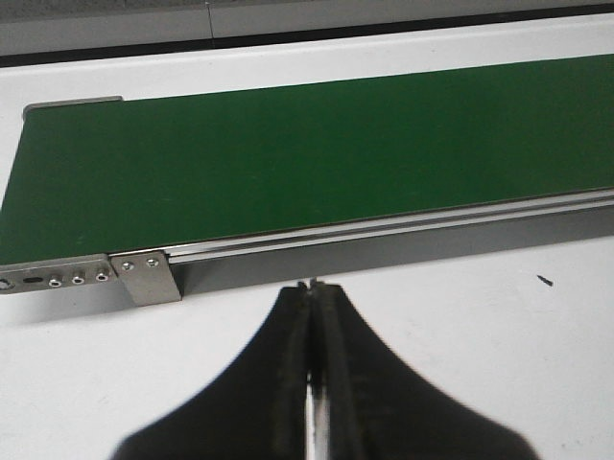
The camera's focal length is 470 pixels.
pixel column 250, row 58 camera distance (millimetres): 541
more distant of pixel column 232, row 234 / pixel column 326, row 445: pixel column 232, row 234
est. distance pixel column 326, row 445 to pixel column 232, row 234 (millimetres): 243
camera depth of pixel column 326, row 88 (millimetres): 406
pixel column 393, row 127 camera range (millimetres): 378
pixel column 599, row 227 distance from lens (millimetres): 409
est. distance pixel column 250, row 58 to pixel column 326, row 88 (millimetres): 172
pixel column 257, row 312 depth (from camera) (millimetres): 355
